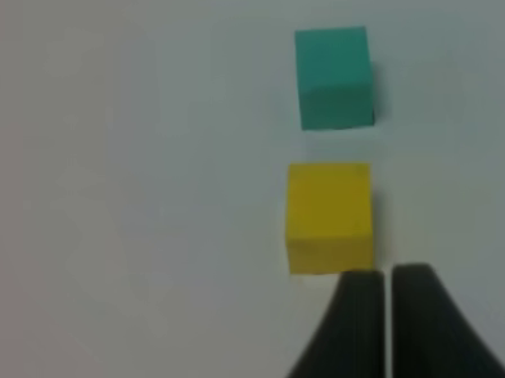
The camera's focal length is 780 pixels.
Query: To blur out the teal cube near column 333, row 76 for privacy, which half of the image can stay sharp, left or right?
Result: left
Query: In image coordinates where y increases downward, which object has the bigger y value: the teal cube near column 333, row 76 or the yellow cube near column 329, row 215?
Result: the yellow cube
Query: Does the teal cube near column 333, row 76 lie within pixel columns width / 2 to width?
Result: yes
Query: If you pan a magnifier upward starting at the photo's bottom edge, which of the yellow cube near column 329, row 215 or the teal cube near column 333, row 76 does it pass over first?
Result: the yellow cube
